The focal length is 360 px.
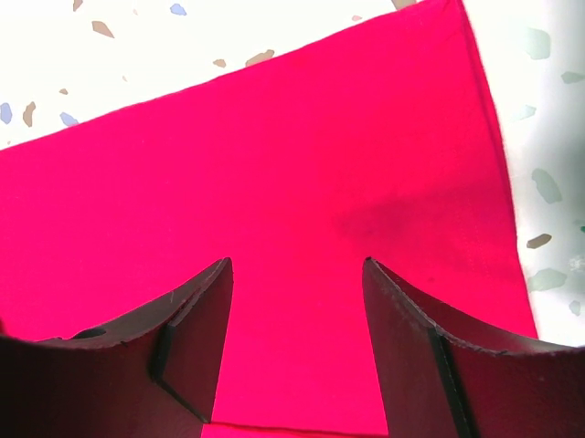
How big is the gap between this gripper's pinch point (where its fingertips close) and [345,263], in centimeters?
6.6

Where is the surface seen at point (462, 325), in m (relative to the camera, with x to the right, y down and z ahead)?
(0.036, 0.023, 0.080)

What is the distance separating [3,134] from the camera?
25.9cm

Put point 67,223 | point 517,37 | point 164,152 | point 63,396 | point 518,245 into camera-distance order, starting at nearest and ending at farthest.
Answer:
point 63,396 < point 517,37 < point 518,245 < point 164,152 < point 67,223

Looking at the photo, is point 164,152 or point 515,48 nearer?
point 515,48

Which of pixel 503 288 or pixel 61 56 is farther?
pixel 61 56

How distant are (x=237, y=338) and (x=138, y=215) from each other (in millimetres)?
107

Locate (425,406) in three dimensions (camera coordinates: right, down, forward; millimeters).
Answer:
(27, 39, 76)

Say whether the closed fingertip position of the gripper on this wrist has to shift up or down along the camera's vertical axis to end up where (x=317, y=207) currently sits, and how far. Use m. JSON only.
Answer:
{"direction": "up", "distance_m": 0.028}

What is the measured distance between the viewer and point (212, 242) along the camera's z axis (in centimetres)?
23.1

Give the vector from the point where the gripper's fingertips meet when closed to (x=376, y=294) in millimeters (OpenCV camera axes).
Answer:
(28, 6, -25)

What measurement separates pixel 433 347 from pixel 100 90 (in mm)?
246

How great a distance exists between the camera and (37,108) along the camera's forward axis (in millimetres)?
244

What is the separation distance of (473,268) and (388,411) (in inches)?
4.35

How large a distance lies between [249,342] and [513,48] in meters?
0.222

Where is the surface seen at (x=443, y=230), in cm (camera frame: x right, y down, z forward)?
(7.6, 0.3, 18.9)

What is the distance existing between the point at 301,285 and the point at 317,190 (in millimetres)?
60

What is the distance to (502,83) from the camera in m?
0.166

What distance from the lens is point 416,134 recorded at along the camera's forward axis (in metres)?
0.181

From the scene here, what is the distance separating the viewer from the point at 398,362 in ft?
0.316

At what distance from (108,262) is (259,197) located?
0.132 metres

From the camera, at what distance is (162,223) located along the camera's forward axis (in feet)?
0.782

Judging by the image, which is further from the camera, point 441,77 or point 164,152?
point 164,152

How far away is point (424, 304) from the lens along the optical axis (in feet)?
0.311

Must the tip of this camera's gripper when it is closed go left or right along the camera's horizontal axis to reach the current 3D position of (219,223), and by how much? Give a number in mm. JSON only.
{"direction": "left", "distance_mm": 49}

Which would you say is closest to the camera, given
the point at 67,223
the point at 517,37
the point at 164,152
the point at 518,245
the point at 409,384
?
the point at 409,384

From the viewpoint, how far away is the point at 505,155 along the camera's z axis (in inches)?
6.82
